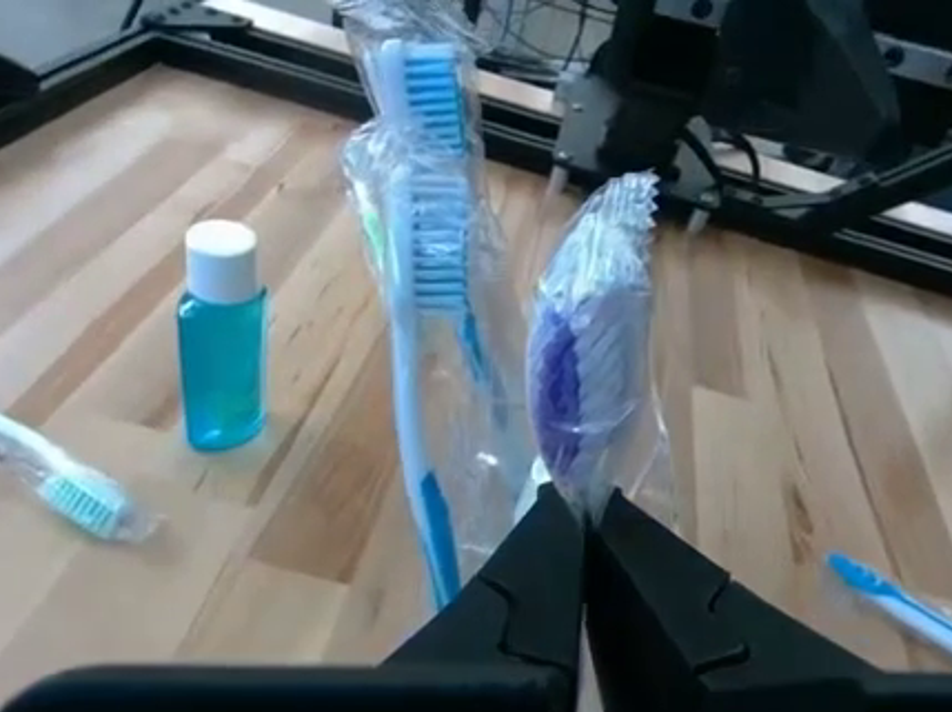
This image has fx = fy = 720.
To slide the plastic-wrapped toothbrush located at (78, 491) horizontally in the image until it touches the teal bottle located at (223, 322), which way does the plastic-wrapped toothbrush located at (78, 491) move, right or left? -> Right.
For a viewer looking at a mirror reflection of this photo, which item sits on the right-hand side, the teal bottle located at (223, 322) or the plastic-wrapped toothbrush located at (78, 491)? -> The plastic-wrapped toothbrush.
